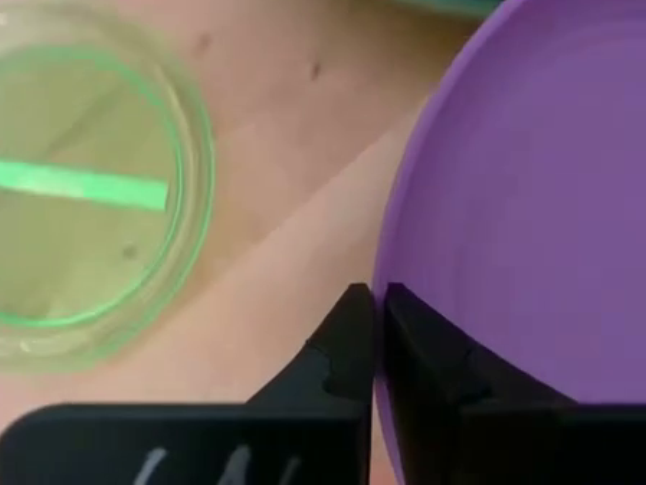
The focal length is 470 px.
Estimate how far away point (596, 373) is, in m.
0.132
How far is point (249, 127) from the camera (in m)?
0.203
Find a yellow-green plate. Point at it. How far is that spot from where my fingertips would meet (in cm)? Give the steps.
Where the fingertips would meet: pixel (372, 311), depth ≈ 11.0 cm
Yellow-green plate: pixel (36, 183), depth ≈ 20.4 cm
Ahead = object depth - fingertip depth = 20.4 - 11.0 = 9.4 cm
Right of the fingertips ≈ -13.9 cm
Down from the fingertips ≈ -4.0 cm
Distance = √(ahead² + right² + down²) = √(9.4² + (-13.9)² + (-4.0)²) = 17.3 cm
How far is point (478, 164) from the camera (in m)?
0.122
